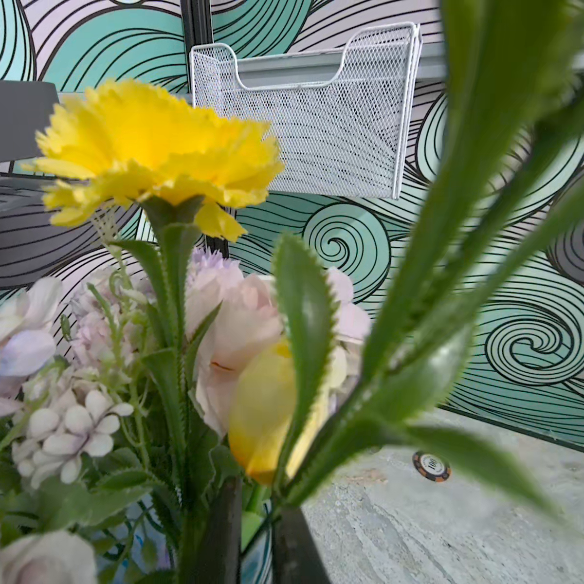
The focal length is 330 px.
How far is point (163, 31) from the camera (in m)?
0.436
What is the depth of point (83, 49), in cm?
35.2
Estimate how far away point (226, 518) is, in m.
0.075
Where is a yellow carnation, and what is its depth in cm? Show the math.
Pixel: (127, 138)
Edge pixels: (39, 147), (282, 169)
Span in pixels = √((282 − 39)² + (169 − 147)²) = 244 px
Physical span ≈ 6.0 cm
Depth = focal length × physical span / span in pixels = 330 × 6.0 / 244 = 8.1 cm
